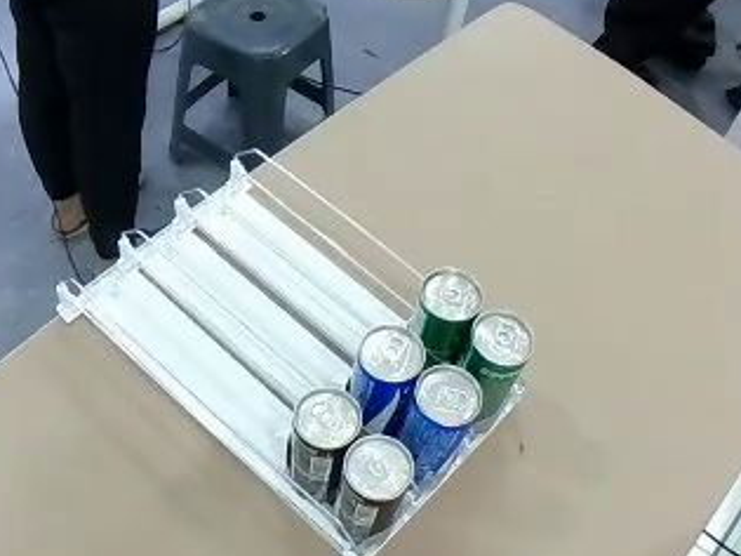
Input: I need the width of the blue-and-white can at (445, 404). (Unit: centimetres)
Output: 4.6 cm
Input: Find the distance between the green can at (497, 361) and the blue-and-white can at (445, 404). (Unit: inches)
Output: 2.3 in
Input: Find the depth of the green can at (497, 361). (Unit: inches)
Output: 25.5 in
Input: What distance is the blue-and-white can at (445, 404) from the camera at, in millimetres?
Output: 625 mm
